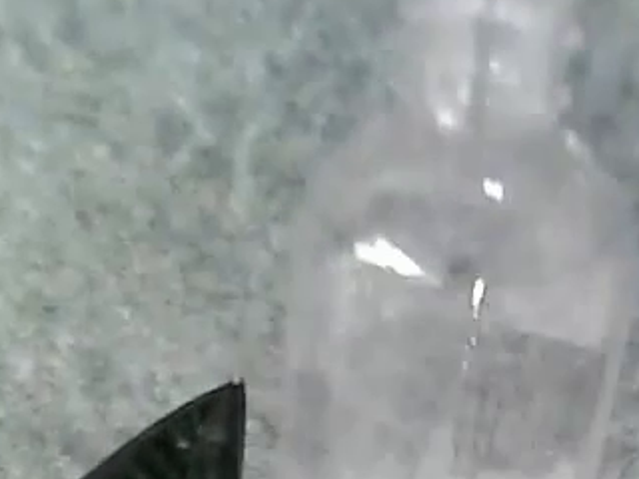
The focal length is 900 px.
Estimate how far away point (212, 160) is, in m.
0.129
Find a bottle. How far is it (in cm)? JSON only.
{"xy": [464, 258], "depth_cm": 13.5}
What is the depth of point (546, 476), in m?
0.150
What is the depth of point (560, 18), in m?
0.121
